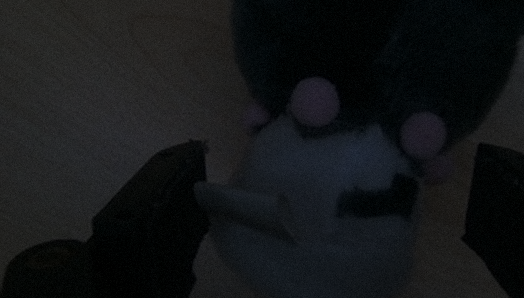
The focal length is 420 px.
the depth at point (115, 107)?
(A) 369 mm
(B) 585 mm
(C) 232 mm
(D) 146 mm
D
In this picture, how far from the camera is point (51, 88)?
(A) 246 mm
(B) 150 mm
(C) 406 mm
B
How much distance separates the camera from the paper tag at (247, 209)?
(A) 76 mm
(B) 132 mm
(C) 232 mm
A
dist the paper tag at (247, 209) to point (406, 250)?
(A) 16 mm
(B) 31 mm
B
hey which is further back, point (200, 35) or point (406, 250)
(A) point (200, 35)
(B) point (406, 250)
A
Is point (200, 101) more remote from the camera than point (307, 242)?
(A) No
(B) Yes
B
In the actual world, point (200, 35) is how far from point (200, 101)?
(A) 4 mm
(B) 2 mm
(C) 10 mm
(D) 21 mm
D
